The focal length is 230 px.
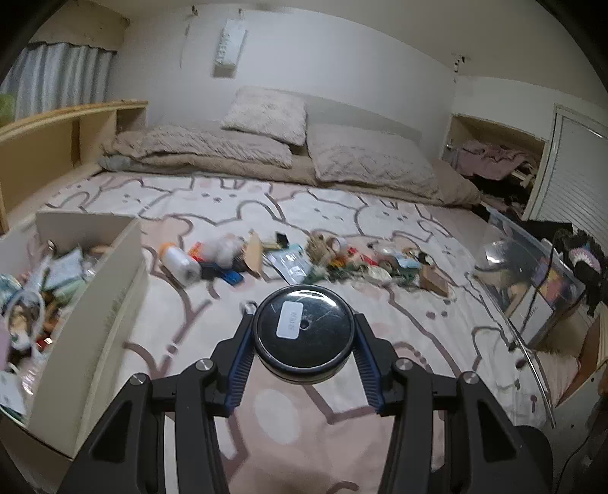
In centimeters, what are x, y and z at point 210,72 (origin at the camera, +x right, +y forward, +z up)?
(-48.2, 87.1, 100.3)

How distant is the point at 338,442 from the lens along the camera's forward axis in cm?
17.6

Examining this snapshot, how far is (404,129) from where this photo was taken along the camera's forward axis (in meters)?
1.223

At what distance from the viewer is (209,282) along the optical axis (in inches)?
13.83

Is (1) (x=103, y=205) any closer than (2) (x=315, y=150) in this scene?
Yes

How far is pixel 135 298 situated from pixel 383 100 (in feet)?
4.930

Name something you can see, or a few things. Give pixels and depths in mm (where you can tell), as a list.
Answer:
- clear plastic bin (532, 274)
- white roll (181, 262): 325 mm
- cream box (103, 304): 172 mm
- round black tin (304, 334): 100 mm

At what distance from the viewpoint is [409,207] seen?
34.50 inches

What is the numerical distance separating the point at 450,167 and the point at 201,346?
1.595 m

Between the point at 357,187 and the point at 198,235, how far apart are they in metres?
0.704

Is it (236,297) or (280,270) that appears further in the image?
(280,270)

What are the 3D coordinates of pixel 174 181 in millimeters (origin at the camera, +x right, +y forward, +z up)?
(-428, 675, 266)

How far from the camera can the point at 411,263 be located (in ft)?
1.565

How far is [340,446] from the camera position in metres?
0.173

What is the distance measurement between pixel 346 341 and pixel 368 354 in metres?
0.014

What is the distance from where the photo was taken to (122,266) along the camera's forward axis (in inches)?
8.81

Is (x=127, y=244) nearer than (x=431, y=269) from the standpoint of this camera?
Yes

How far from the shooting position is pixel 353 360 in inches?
10.66
